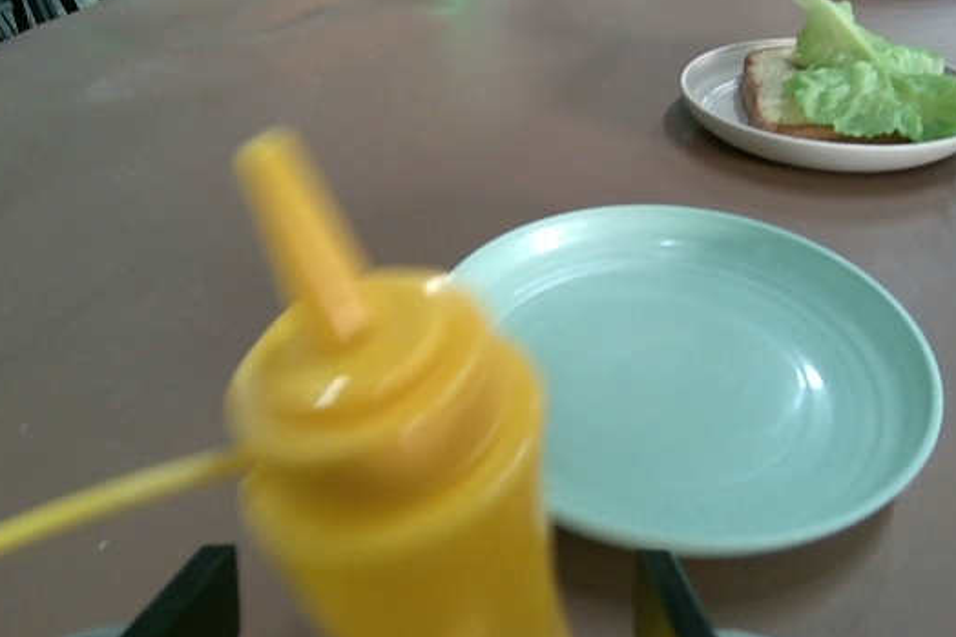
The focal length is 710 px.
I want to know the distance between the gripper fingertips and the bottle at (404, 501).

I estimate 7.6 cm.

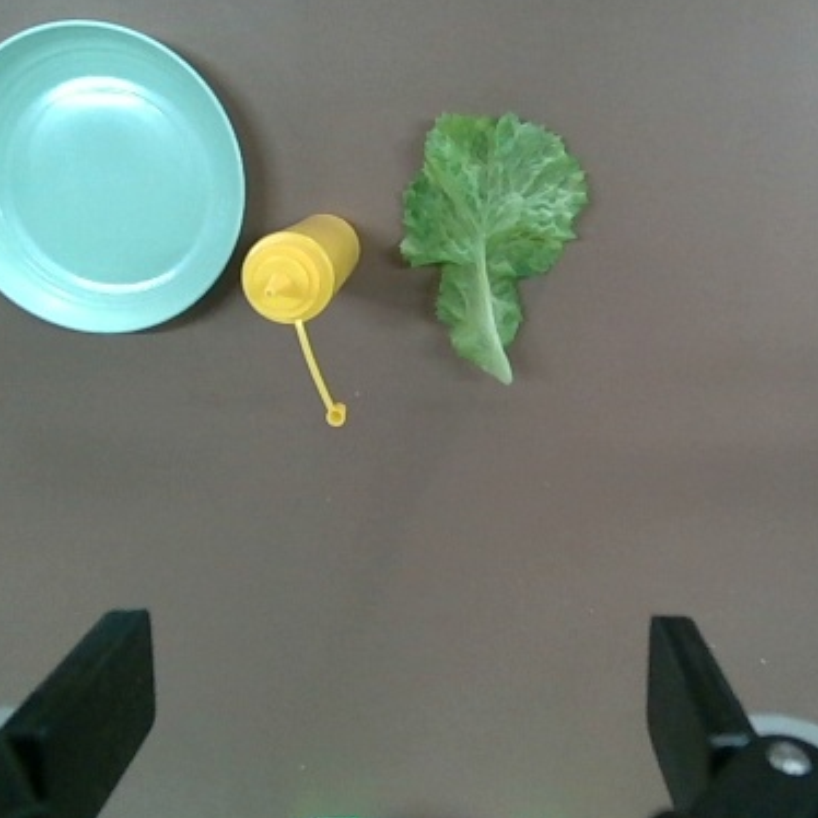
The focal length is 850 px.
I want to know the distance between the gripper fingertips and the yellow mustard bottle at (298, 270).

I estimate 28.4 cm.

